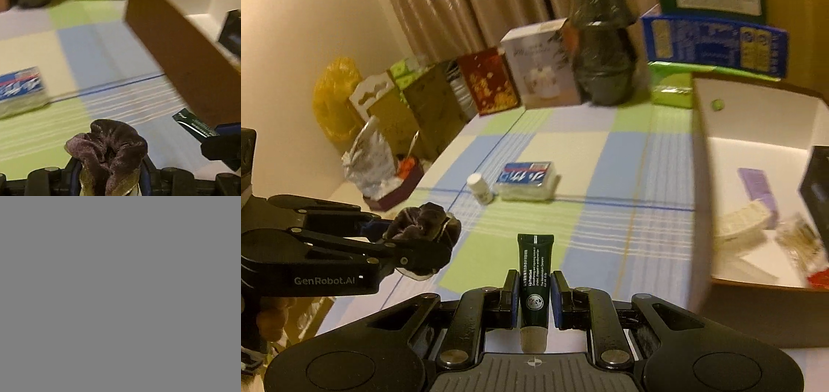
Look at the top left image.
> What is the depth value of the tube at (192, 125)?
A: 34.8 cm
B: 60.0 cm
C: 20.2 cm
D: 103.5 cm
C
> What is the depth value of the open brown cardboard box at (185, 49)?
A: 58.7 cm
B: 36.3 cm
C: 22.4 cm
B
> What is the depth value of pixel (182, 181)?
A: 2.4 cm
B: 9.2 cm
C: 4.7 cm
B
